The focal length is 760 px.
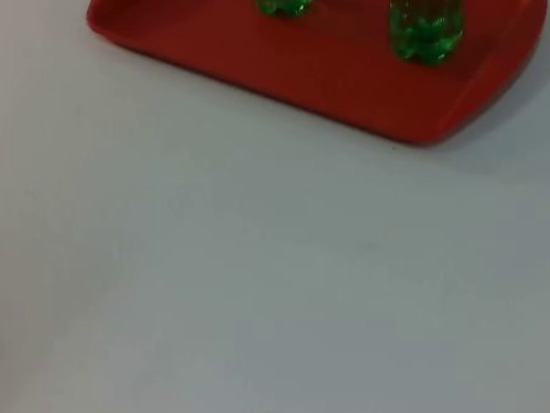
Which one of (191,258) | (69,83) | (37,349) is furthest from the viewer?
(69,83)

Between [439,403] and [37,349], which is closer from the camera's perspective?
[439,403]

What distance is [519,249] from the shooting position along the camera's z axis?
50.7 cm

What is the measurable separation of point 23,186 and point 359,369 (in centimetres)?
28.8

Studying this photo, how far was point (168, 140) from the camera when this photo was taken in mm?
606

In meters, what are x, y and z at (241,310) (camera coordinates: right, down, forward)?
(-0.022, 0.066, 0.487)

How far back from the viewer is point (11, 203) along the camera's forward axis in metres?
0.566

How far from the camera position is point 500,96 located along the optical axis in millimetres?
623

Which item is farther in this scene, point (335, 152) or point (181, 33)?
point (181, 33)

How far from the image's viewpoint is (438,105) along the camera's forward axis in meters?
0.611

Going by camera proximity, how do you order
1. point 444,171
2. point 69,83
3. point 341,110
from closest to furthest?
1. point 444,171
2. point 341,110
3. point 69,83

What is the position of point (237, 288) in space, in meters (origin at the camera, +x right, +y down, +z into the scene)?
(-0.025, 0.054, 0.499)

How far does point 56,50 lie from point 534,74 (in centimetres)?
41.0

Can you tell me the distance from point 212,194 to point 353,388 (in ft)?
0.622

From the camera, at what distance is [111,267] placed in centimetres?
51.8

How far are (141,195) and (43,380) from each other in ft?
0.519

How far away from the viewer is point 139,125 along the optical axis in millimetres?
621

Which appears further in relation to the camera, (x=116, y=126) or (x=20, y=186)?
(x=116, y=126)

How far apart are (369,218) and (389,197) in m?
0.026

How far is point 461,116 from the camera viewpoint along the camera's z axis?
23.11 inches

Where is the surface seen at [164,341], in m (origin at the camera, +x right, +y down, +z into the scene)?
(-0.068, 0.084, 0.474)

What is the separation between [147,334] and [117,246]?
80 millimetres

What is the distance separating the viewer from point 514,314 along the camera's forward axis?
0.471 m
